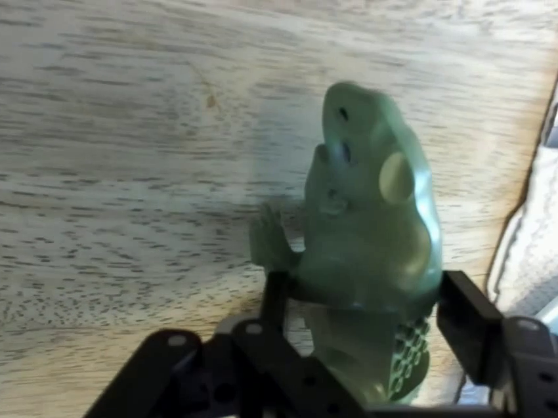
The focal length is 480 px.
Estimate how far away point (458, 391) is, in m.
0.272
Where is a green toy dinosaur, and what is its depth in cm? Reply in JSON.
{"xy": [369, 242], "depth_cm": 14.2}
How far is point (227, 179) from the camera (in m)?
0.180
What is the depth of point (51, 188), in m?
0.165
